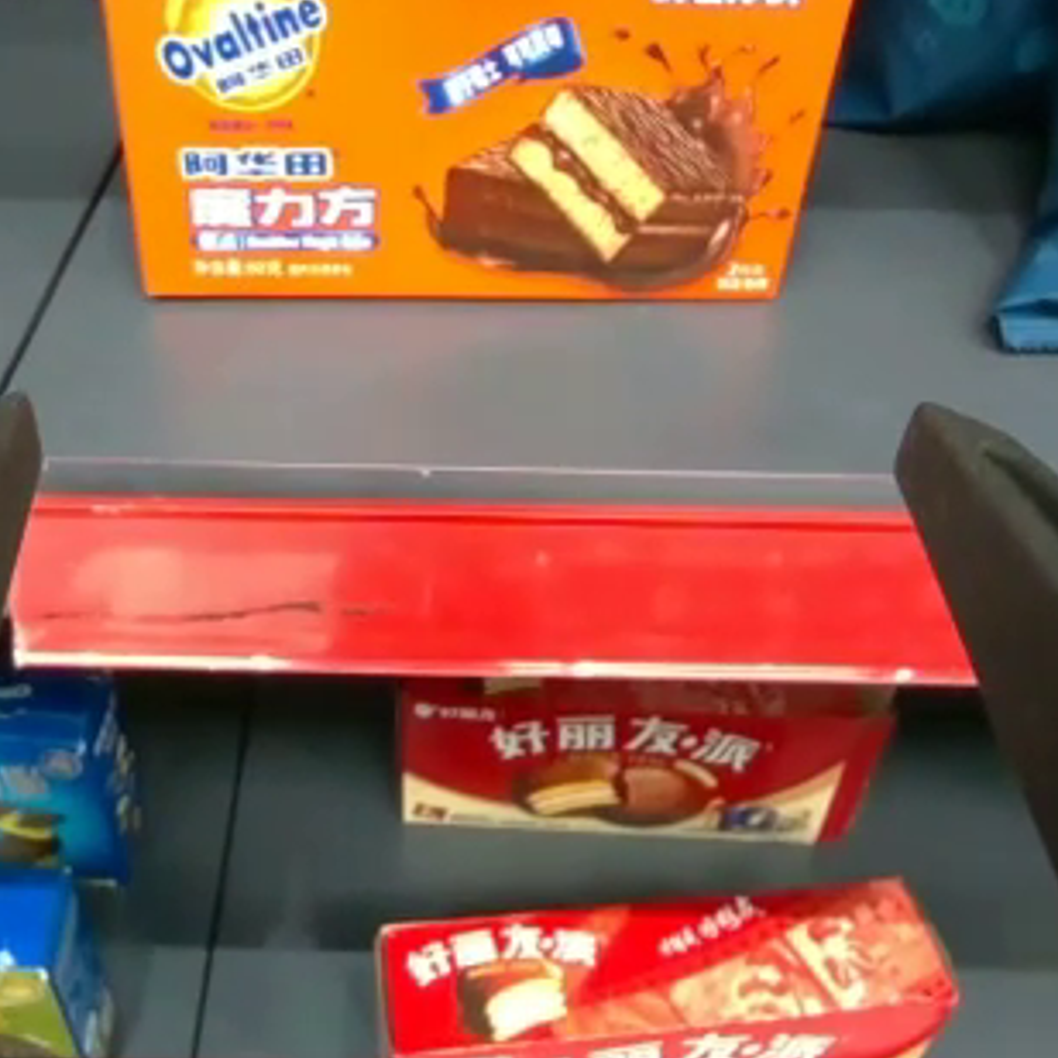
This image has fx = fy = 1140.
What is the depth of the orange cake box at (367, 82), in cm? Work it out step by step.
Actual span ≈ 18.1 cm
Endpoints: (115, 82), (829, 82)
Span in the image = 829 - 115 = 714 px
Distance = focal length · actual span / span in the image = 1140 · 18.1 / 714 = 28.9 cm
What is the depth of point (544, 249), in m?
0.32
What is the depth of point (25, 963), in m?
0.46
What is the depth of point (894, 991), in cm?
47.1
